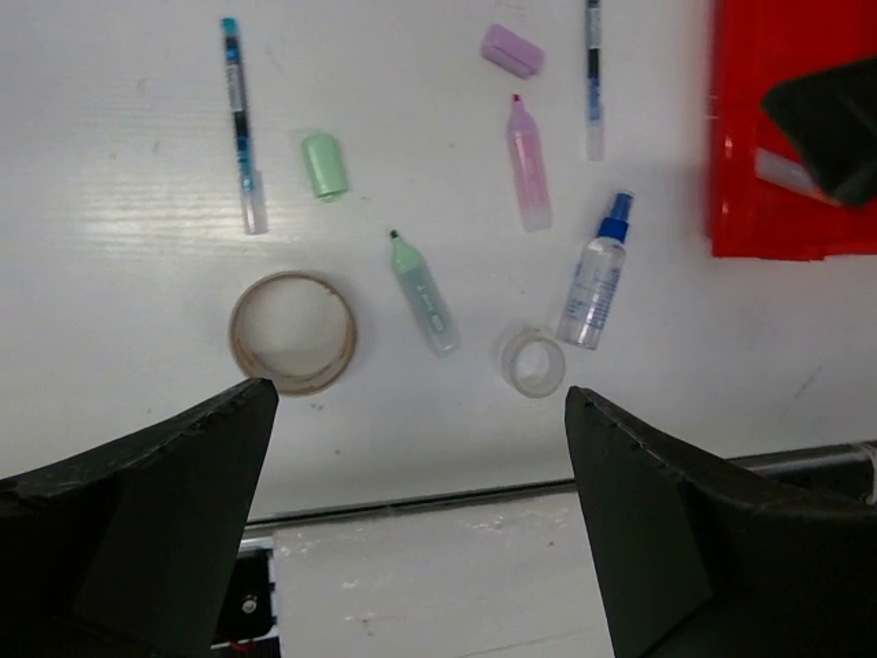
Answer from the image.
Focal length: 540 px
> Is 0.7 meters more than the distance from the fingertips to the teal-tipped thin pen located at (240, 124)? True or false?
True
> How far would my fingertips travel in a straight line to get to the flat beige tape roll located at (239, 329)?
0.254 meters
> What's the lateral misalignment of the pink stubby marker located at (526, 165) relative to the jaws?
0.072 meters to the right
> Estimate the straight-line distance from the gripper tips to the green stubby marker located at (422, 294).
0.269 meters
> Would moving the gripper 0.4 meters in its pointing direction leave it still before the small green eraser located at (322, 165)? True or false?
False
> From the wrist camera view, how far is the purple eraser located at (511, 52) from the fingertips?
0.340 meters
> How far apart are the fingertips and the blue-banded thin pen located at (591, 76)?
0.376 meters
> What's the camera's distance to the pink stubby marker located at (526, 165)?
0.418 meters
